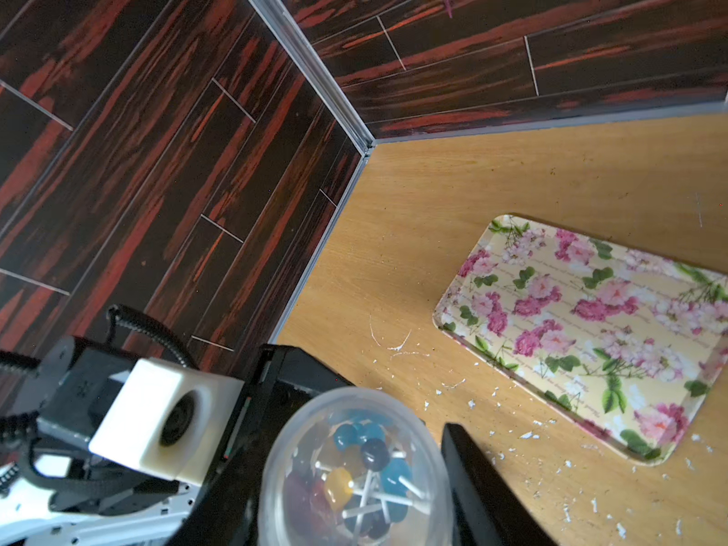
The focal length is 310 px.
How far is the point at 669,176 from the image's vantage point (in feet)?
1.41

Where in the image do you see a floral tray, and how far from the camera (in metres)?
(591, 331), 0.401 metres

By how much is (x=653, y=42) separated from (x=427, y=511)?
0.60m

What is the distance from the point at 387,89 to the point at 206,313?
629 millimetres

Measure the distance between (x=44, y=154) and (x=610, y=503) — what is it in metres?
0.85

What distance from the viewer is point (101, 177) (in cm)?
49.7

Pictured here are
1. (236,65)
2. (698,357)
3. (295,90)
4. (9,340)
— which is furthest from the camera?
(295,90)

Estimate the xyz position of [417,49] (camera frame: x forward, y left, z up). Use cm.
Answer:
(57.7, -10.0, 39.1)

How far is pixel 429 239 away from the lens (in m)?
0.60

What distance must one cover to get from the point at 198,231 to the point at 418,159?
0.52 metres

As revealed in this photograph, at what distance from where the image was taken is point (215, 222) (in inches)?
25.59

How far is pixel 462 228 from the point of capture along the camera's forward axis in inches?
22.62

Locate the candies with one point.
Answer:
[366, 477]

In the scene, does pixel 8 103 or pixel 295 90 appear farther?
pixel 295 90

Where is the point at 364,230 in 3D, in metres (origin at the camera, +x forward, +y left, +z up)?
(0.721, 0.000, 0.094)

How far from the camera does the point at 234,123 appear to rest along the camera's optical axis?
2.087ft

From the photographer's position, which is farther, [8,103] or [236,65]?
[236,65]

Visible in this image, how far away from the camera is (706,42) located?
396mm

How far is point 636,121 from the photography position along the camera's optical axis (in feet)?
1.59
